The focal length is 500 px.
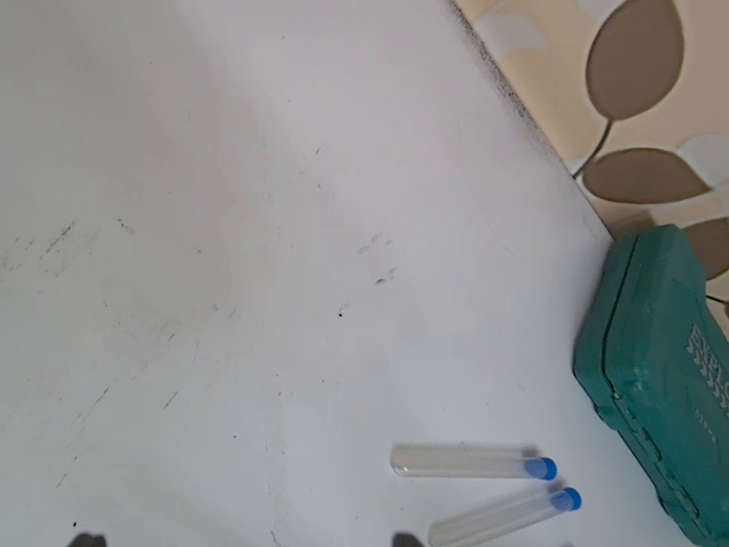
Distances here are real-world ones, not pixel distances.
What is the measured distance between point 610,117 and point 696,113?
64 mm

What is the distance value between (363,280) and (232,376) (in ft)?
0.392

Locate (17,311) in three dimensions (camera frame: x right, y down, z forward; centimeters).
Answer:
(-16.2, 1.7, 20.2)

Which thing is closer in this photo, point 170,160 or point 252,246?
point 170,160

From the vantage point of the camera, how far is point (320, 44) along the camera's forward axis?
0.368 metres

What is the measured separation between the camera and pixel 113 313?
232 millimetres

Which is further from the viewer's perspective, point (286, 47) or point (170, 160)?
point (286, 47)

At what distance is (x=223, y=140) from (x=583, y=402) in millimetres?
391

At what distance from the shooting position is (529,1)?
509 millimetres

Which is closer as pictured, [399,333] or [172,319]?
[172,319]

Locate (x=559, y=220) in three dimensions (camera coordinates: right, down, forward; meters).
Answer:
(0.179, -0.048, 0.539)

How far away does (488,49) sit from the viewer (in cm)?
55.0

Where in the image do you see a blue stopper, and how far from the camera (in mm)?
(540, 468), 425 mm

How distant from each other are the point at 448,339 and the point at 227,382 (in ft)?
0.616

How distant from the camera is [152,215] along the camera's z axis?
256mm

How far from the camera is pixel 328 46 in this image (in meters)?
0.374

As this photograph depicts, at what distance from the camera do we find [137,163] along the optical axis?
10.05 inches

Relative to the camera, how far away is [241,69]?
0.316 metres
